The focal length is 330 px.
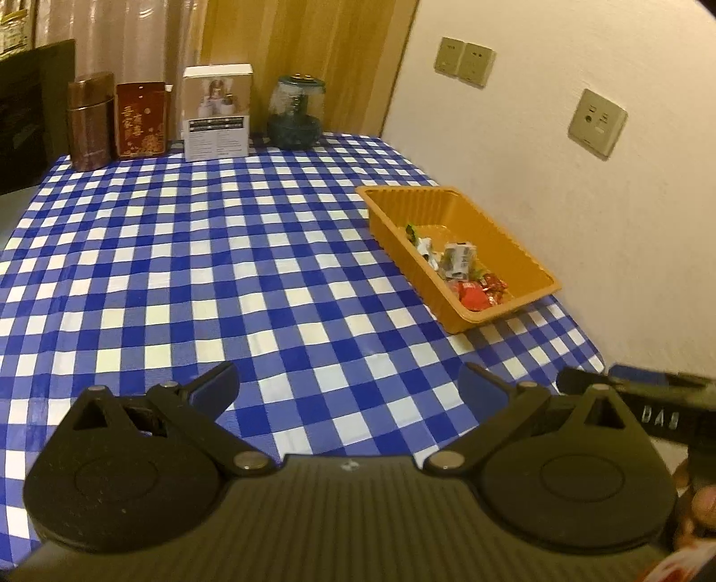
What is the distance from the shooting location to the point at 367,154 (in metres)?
0.78

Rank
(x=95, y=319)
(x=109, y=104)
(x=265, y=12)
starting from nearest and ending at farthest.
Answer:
(x=95, y=319)
(x=109, y=104)
(x=265, y=12)

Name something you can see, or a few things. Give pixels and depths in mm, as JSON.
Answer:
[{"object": "wall", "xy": [560, 157], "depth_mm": 448}, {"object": "orange tray", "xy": [525, 258], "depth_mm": 459}]

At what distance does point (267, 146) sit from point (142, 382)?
60.9 cm

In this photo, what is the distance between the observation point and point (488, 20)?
48.4cm

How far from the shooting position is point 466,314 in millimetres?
327

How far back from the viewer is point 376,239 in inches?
19.99

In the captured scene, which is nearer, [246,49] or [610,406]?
[610,406]

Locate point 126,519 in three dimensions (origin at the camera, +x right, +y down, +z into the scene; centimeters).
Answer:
(-3.7, 4.0, 3.6)

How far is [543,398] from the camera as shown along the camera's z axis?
0.258 ft

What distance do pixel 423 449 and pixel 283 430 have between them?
12.9 cm

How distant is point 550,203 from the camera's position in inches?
19.12

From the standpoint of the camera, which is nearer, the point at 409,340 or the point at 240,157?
the point at 409,340

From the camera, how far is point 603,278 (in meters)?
0.41

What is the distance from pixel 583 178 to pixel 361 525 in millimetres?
565

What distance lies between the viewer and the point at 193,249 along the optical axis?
16.39 inches

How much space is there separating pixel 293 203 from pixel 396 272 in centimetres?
21.7

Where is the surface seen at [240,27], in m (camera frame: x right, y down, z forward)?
(-0.237, -0.562, 0.547)
